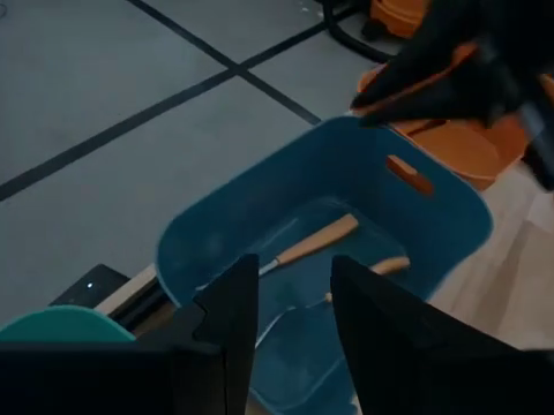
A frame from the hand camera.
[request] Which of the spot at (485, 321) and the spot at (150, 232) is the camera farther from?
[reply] spot at (150, 232)
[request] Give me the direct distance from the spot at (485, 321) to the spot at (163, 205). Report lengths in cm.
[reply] 122
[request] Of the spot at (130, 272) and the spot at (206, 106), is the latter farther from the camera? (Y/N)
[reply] Y.
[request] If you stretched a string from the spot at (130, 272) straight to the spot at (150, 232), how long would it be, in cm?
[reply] 17
